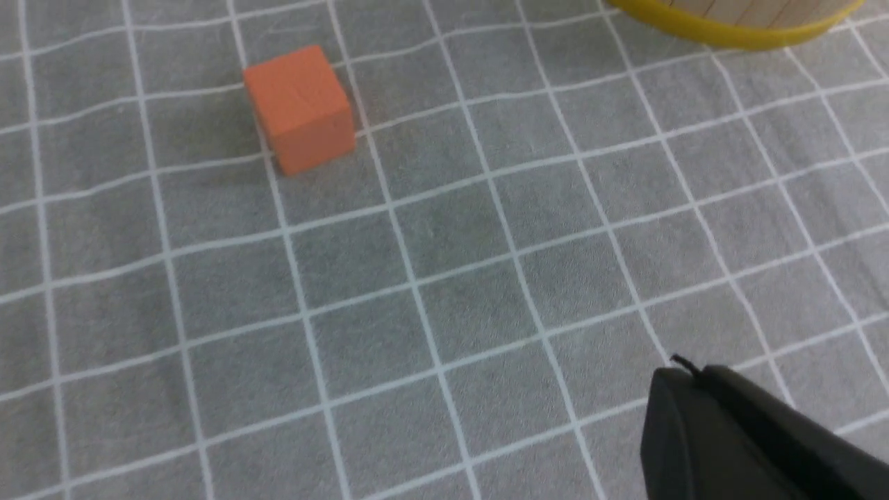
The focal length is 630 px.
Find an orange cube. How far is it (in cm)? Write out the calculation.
Position in the image: (298, 107)
Endpoints: (283, 54), (323, 162)
Apparent span = sqrt((323 - 283)^2 + (162 - 54)^2) = 115 px
Actual span ≈ 4.9 cm
Distance = focal length * actual span / apparent span = 630 * 4.9 / 115 = 26.8 cm
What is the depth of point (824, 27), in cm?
35.2
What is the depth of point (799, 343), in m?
0.29
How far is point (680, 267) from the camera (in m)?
0.30
